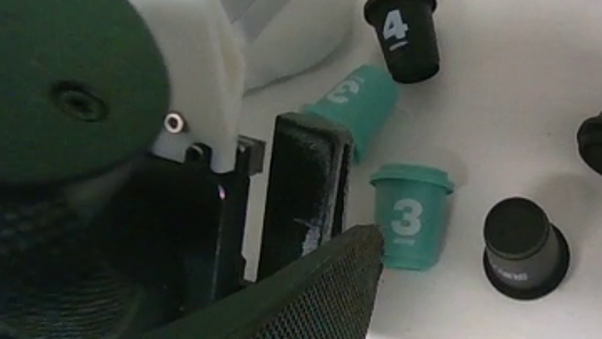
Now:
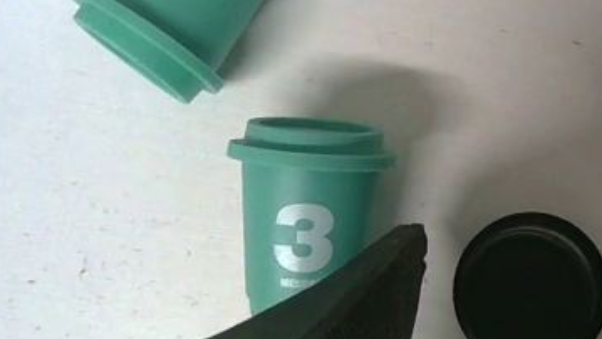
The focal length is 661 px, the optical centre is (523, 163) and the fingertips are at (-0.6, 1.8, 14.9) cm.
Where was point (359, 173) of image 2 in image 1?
[436, 187]
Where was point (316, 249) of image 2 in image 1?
[412, 223]
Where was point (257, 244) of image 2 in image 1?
[382, 222]
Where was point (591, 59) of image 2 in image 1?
[555, 141]
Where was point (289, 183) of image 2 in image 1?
[400, 190]
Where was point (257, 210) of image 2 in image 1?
[383, 204]
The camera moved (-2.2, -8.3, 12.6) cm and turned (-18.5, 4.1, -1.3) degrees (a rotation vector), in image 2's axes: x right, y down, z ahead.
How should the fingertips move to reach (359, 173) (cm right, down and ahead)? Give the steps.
Same point in image 1: (436, 187)
Lens distortion: small
With the camera's turn undone = (436, 187) rotated by (18.5, -4.1, 1.3) degrees = (384, -36)
Parallax in y = -36 − 173 = -209 px
Pixels from centre = -36 − 163 = -199 px
Depth = (focal length × move down − pixels from centre × move ahead) / parallax = (661 × (-8.3) − (-199) × 12.6) / (-209) = (-5486.3 − (-2507.4)) / (-209) = -2978.9 / (-209) = 14.3 cm
Right of the camera = (x − centre x) × depth / focal length = (359 − 523) × 14.3 / 661 = -3.5 cm
Down from the camera = (y − centre y) × depth / focal length = (173 − 163) × 14.3 / 661 = 0.2 cm
From the fingertips = (right, down, depth) − fingertips = (-3.5, 0.2, 14.3) − (-0.6, 1.8, 14.9) = (-2.9, -1.6, -0.6) cm
Between the fingers? maybe
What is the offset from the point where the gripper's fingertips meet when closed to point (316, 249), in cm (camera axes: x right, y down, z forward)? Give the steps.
Same point in image 1: (412, 223)
Lens distortion: small
With the camera's turn undone = (412, 223) rotated by (18.5, -4.1, 1.3) degrees = (360, 3)
Parallax in y = 3 − 249 = -246 px
Pixels from centre = 3 − 163 = -160 px
Depth = (focal length × move down − pixels from centre × move ahead) / parallax = (661 × (-8.3) − (-160) × 12.6) / (-246) = (-5486.3 − (-2016)) / (-246) = -3470.3 / (-246) = 14.1 cm
Right of the camera = (x − centre x) × depth / focal length = (316 − 523) × 14.1 / 661 = -4.4 cm
Down from the camera = (y − centre y) × depth / focal length = (249 − 163) × 14.1 / 661 = 1.8 cm
From the fingertips = (right, down, depth) − fingertips = (-4.4, 1.8, 14.1) − (-0.6, 1.8, 14.9) = (-3.8, 0.0, -0.8) cm
Between the fingers? maybe
